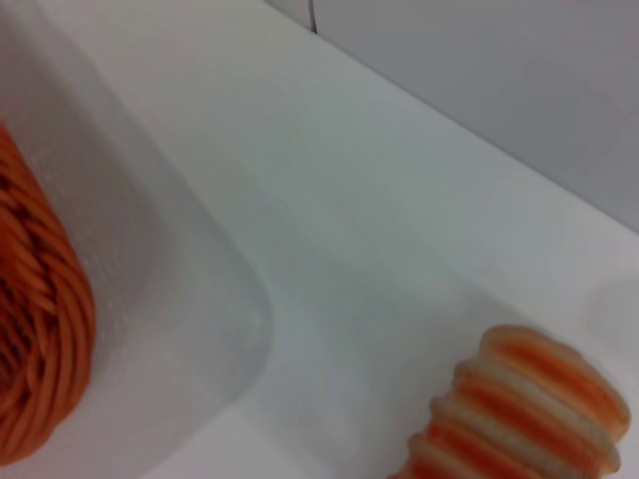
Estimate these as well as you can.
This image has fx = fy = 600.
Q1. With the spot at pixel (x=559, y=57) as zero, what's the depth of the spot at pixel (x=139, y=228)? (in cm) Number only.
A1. 5.7

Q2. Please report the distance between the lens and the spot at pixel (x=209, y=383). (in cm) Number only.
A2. 24.2

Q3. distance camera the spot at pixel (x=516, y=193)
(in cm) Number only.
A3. 26.4

